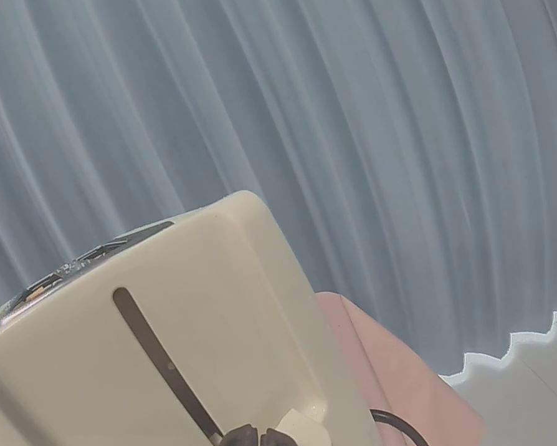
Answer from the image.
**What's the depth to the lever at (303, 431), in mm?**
94 mm

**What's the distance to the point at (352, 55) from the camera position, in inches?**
29.7 in

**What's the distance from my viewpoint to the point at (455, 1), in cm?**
70.2 cm

